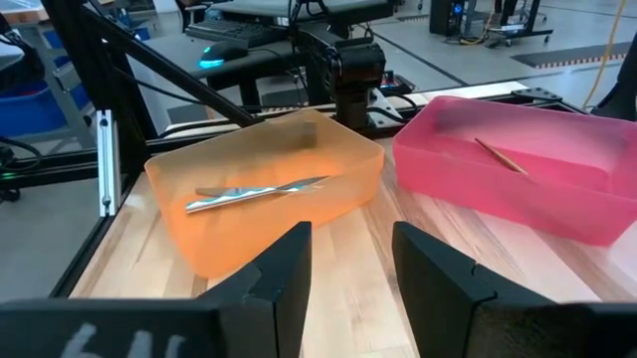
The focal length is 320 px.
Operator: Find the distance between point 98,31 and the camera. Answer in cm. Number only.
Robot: 39.3
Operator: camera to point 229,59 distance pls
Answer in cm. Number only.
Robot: 76.2
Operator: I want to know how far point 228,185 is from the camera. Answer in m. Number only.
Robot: 0.459
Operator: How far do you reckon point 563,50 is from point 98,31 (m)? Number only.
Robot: 4.283
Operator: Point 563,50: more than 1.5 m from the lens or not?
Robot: Yes.
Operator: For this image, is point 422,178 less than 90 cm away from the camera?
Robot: Yes.
